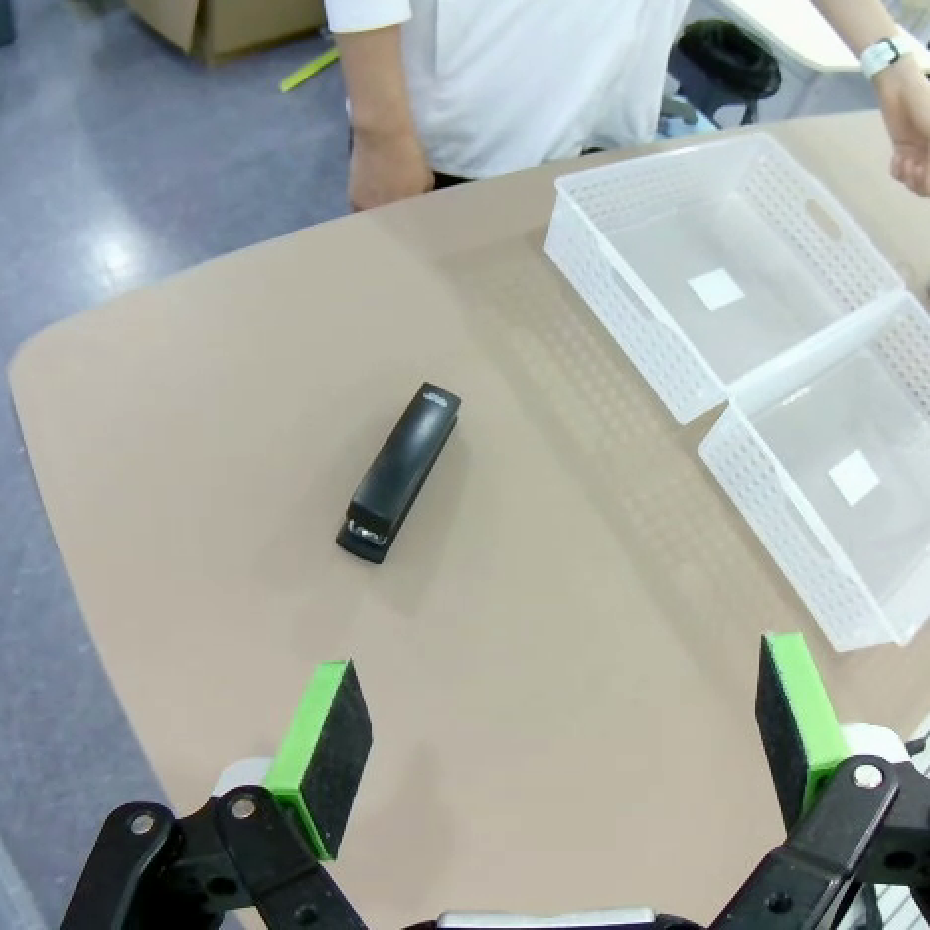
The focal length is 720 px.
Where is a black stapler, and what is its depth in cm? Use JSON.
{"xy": [384, 493], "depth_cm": 40.9}
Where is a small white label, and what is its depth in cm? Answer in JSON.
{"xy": [853, 473], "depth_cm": 57.1}
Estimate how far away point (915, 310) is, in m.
0.59
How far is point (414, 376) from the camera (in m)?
0.51
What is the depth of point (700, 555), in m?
0.50
